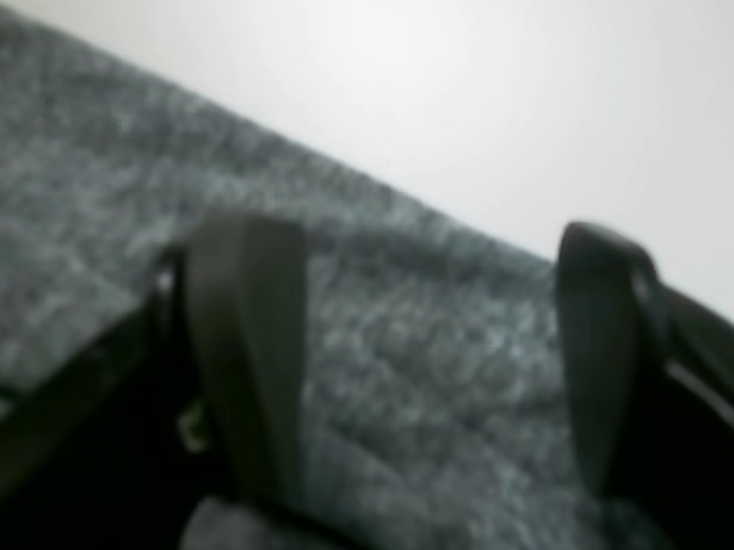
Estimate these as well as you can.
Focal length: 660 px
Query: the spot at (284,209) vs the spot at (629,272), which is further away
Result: The spot at (284,209).
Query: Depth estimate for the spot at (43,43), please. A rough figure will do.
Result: 153 mm.
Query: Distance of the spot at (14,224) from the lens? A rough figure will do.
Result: 136 mm.
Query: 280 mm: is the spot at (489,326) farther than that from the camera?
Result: No.
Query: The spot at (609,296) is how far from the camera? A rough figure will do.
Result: 87 mm.
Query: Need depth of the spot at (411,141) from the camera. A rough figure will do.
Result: 161 mm.
